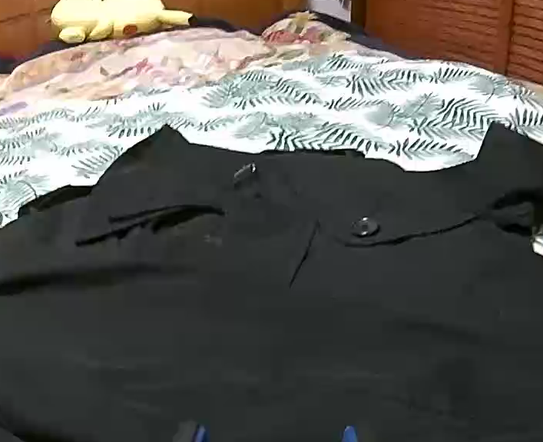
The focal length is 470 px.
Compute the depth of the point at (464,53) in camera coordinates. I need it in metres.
1.170 m
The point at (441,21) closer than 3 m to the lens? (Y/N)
Y
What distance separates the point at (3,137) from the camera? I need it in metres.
0.745 m
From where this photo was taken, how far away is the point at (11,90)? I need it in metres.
1.189 m
